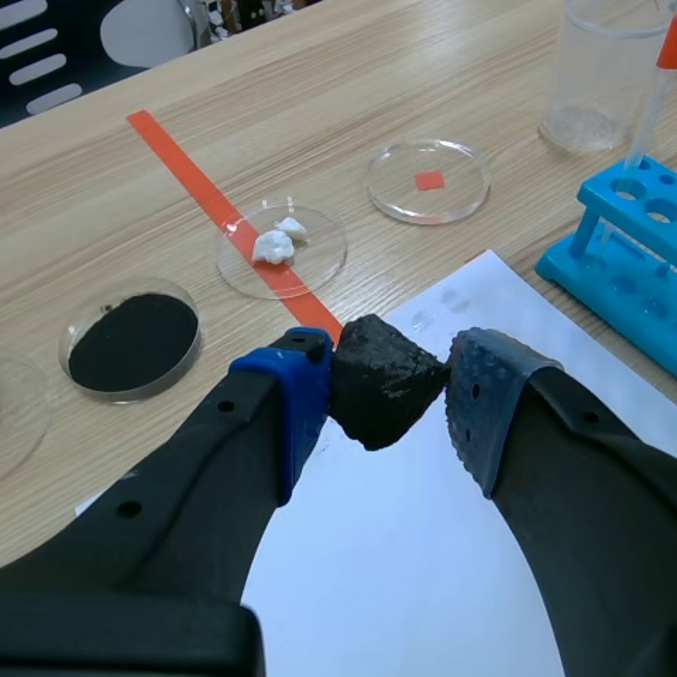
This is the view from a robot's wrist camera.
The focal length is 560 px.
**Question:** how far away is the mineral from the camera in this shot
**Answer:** Roughly 5.4 inches

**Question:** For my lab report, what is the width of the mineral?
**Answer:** Roughly 1.1 inches

